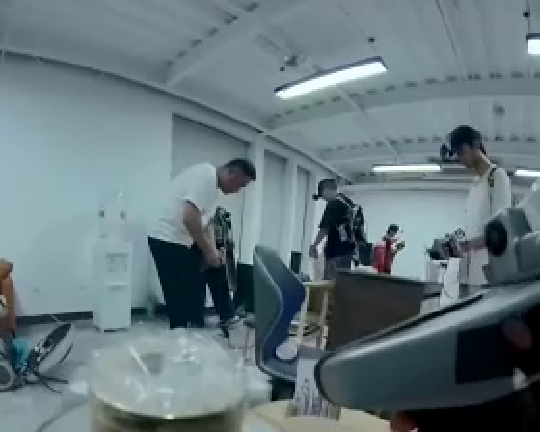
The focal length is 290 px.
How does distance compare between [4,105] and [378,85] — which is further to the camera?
[378,85]

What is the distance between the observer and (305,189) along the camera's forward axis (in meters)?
6.552

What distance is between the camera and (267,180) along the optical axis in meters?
5.564

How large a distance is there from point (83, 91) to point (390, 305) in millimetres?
3393

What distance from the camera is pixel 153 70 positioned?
10.968ft

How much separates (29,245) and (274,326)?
8.580 feet

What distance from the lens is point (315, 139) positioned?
5.871m

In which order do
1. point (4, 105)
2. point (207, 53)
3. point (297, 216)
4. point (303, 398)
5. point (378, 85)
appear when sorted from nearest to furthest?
point (303, 398) → point (4, 105) → point (207, 53) → point (378, 85) → point (297, 216)

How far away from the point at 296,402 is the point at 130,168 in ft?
10.719

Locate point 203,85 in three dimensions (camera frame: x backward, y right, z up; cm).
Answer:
(-394.5, -77.5, 176.0)

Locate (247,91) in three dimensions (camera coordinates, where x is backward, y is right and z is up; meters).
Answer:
(-4.193, -0.230, 1.706)

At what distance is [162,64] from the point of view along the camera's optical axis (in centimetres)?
334.9

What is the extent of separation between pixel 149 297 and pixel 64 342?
2.025m

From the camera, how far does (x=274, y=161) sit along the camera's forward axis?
5.786 m

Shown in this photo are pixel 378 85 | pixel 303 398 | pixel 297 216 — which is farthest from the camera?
pixel 297 216

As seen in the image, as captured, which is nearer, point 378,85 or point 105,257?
point 105,257

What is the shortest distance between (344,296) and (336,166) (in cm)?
558.2

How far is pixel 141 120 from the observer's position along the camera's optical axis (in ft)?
11.052

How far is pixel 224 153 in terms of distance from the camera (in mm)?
4681

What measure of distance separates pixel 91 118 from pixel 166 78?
3.395 feet

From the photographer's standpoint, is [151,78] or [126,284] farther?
[151,78]

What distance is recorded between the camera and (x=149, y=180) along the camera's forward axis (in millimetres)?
3383

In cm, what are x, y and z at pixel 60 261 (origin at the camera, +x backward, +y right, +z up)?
(-240.8, -205.6, -33.7)
